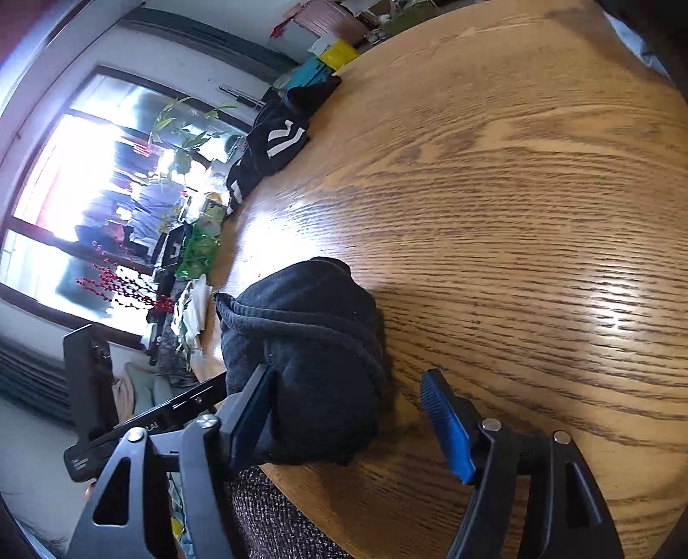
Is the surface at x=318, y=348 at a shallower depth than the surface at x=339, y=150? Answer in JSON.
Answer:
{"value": true}
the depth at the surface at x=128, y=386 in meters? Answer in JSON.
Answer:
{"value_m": 1.233}
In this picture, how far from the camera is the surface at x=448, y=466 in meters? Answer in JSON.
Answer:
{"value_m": 0.108}
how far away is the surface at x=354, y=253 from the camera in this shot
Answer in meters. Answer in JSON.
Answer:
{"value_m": 0.206}
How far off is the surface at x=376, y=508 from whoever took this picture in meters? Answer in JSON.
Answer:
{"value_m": 0.126}
